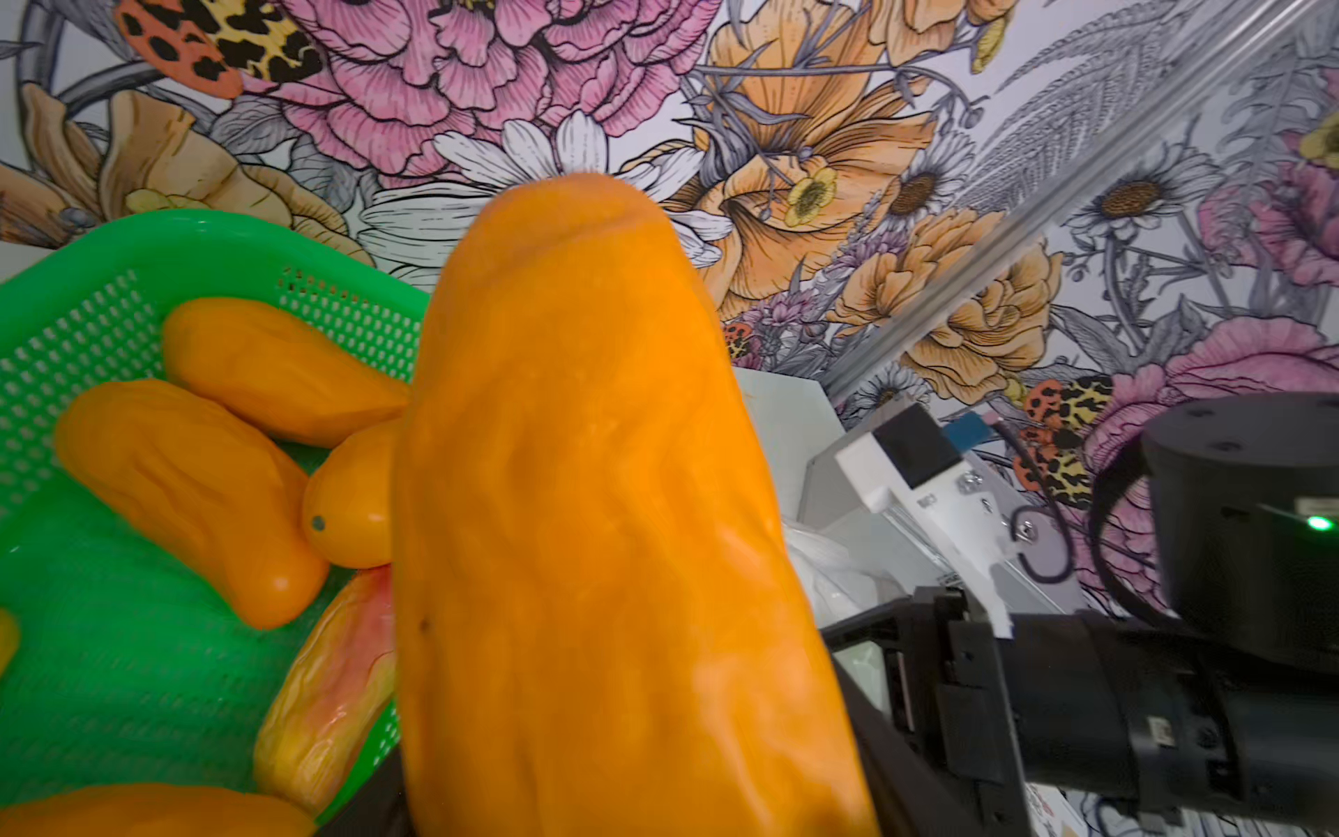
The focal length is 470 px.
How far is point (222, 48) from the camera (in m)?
0.271
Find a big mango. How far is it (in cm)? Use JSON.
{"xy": [602, 508], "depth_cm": 6.5}
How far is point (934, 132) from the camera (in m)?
0.485
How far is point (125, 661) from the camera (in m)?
0.237
